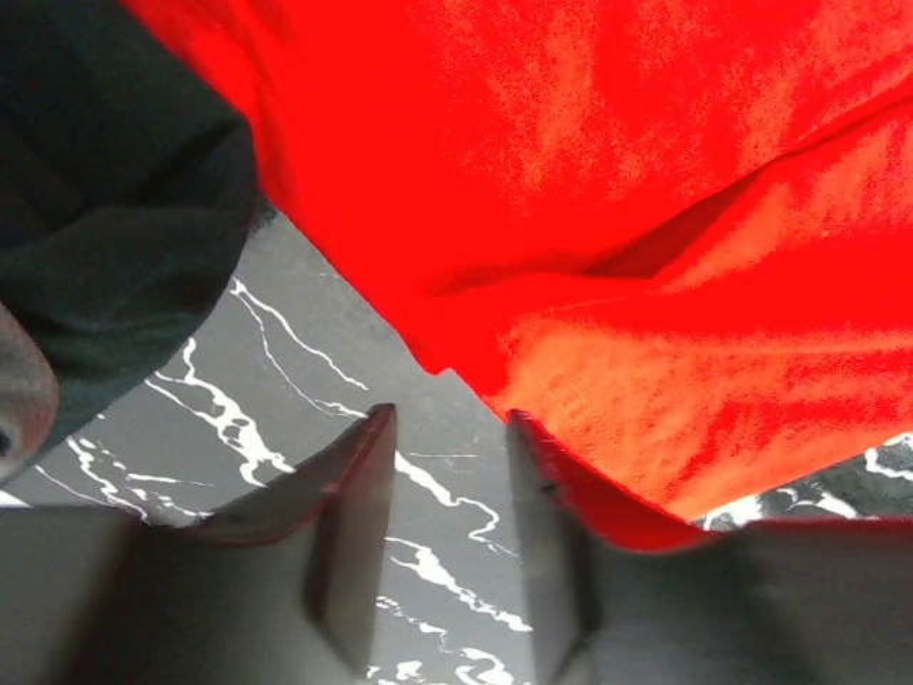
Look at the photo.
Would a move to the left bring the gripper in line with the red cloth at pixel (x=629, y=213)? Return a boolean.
False

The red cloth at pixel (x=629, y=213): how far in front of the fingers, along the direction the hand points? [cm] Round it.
3

